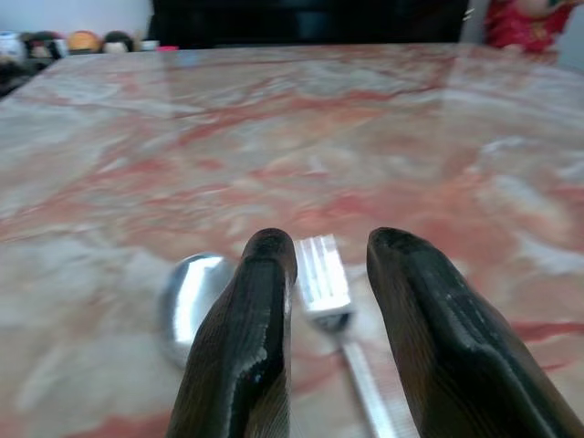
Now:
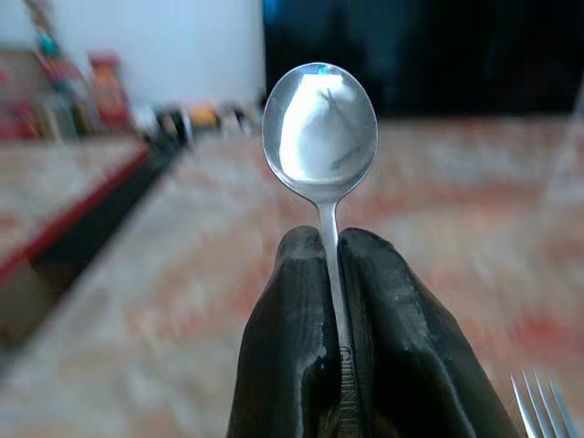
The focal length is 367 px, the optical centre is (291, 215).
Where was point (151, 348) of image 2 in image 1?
out of view
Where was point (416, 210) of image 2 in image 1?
[273, 116]
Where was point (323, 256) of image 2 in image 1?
on the gripper
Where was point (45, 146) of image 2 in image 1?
out of view
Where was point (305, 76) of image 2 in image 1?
moved
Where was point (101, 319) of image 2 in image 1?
out of view
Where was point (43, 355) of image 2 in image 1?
out of view
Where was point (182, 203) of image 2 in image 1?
[20, 120]
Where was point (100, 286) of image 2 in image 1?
out of view
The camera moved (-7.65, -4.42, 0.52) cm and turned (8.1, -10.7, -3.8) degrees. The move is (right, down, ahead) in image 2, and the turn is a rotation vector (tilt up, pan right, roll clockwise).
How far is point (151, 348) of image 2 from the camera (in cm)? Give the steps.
Same point in image 1: out of view, so can't triangulate
Estimated depth ≈ 24.3 cm
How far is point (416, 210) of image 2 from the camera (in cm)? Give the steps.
Same point in image 1: (273, 116)
Lens distortion: small
Corrected for the turn = (273, 116) rotated by (-8.1, 10.7, 3.8) degrees = (346, 171)
Disparity in x = 346 − 416 = -70 px
Pixels from centre = 346 − 291 = 55 px
Depth = (focal length × move right − pixels from centre × move ahead) / disparity = (367 × (-7.65) − 55 × 0.52) / (-70) = (-2807.55 − 28.6) / (-70) = -2836.15 / (-70) = 40.5 cm
